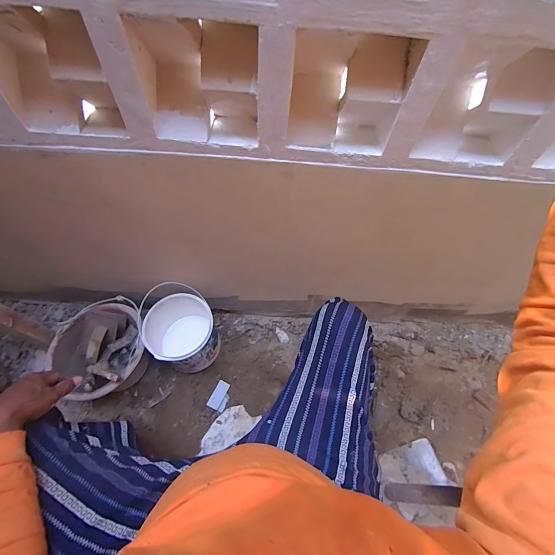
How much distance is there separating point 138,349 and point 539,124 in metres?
0.921

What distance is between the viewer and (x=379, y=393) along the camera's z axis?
105.2cm

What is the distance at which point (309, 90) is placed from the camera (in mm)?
450

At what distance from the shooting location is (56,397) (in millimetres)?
517

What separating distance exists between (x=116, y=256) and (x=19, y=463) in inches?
28.25

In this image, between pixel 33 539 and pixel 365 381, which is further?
pixel 365 381

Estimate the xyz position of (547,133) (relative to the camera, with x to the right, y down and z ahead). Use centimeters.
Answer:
(40.0, -21.4, 44.6)

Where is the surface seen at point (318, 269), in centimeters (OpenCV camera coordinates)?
(12.9, -2.6, 93.9)

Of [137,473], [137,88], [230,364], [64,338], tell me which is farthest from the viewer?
[230,364]

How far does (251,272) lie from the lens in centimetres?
92.4

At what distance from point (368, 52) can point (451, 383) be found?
1.012m

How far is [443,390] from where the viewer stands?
1030mm

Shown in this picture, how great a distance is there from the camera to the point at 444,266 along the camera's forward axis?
2.866 ft

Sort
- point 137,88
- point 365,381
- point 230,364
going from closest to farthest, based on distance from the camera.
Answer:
point 137,88 → point 365,381 → point 230,364

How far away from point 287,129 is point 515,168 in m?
0.382

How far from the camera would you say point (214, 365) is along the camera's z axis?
0.974 metres

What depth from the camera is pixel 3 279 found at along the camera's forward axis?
2.853 feet

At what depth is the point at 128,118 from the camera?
0.453 metres

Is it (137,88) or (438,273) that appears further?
(438,273)

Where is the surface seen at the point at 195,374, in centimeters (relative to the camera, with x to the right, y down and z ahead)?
(-26.1, 31.1, 96.3)

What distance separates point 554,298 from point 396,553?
0.818ft

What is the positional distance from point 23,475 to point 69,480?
0.210 feet

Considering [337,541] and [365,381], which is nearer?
[337,541]
